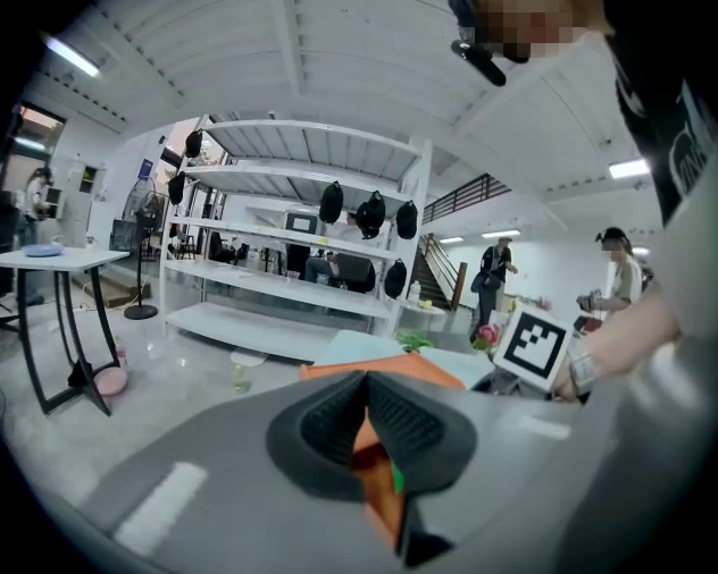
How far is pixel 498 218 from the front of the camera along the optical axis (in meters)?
3.50

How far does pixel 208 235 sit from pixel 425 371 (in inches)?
87.63

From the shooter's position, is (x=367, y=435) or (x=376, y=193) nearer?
(x=367, y=435)

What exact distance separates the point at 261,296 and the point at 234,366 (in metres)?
0.84

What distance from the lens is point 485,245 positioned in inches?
172.50

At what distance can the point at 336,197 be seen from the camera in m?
0.97

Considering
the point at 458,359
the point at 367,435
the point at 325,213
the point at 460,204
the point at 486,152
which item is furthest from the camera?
the point at 460,204

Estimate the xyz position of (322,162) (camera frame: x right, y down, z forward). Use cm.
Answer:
(-37.8, -126.2, 148.1)

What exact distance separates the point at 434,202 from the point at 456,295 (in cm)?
379.7

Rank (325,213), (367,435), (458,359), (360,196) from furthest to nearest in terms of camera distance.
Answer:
(360,196) > (325,213) > (458,359) > (367,435)

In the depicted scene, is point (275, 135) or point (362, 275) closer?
point (275, 135)

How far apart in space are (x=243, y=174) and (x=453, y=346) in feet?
9.15

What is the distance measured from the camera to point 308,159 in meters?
1.41

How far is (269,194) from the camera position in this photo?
146.5cm

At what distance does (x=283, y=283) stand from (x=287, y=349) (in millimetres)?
534

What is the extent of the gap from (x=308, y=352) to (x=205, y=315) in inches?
42.57

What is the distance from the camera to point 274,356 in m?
1.34

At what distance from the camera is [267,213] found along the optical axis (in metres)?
6.17

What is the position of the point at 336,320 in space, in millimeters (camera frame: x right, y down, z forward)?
(-241, 365, 1823)

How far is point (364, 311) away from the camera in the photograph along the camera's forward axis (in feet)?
3.90

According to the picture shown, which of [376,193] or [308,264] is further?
[308,264]

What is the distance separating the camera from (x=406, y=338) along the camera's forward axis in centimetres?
43.3

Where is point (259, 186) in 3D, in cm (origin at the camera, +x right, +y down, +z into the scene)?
(-88.9, -89.5, 126.6)
